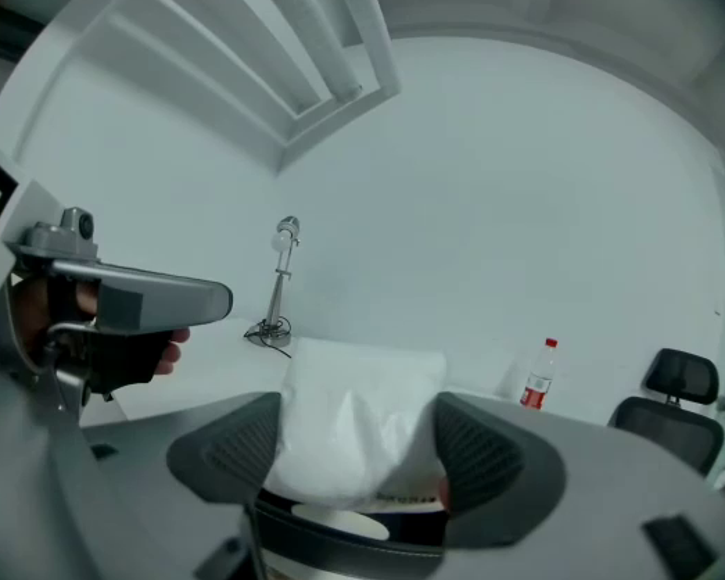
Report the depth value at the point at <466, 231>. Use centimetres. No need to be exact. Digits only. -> 63
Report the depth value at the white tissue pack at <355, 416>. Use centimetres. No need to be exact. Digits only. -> 8
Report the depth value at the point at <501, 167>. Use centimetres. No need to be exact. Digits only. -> 59
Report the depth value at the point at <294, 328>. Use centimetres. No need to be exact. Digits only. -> 82
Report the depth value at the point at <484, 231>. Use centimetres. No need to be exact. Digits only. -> 61
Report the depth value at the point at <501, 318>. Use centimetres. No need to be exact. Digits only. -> 59
